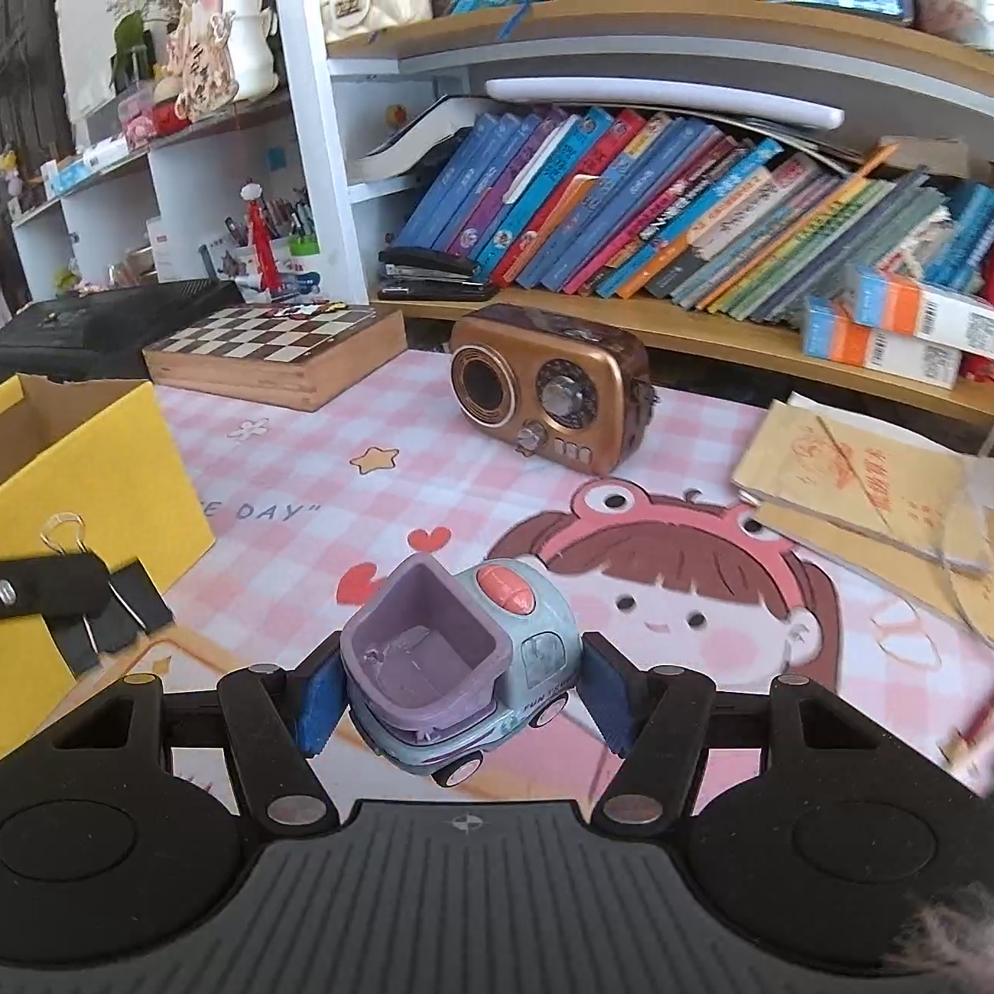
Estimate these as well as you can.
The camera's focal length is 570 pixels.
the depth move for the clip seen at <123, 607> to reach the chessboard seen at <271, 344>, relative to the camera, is farther
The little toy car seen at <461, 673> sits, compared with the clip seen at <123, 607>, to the right in the photo.
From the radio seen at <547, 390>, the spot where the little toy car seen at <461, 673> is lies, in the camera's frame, 50 mm to the left, 102 mm down and 218 mm back.
